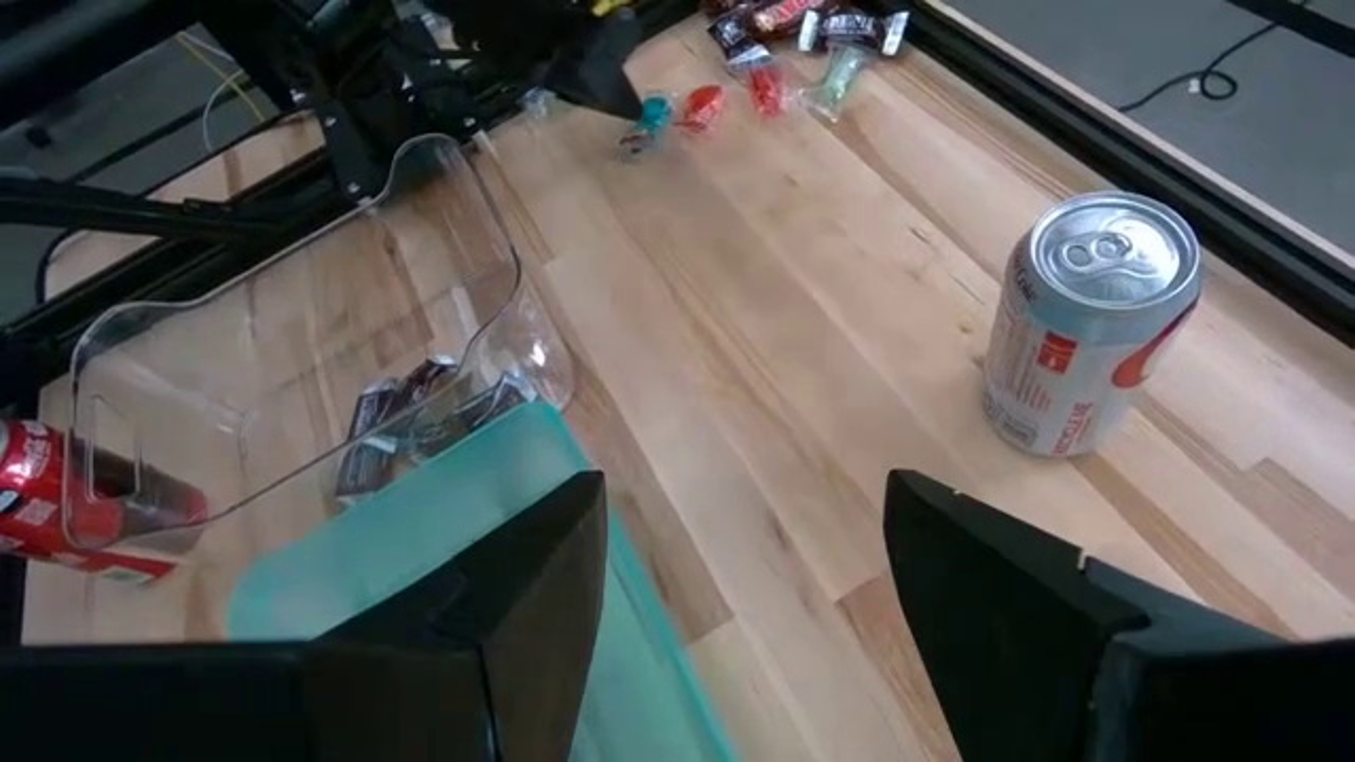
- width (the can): 6.7 cm
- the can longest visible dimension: 12.6 cm
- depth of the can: 24.4 cm
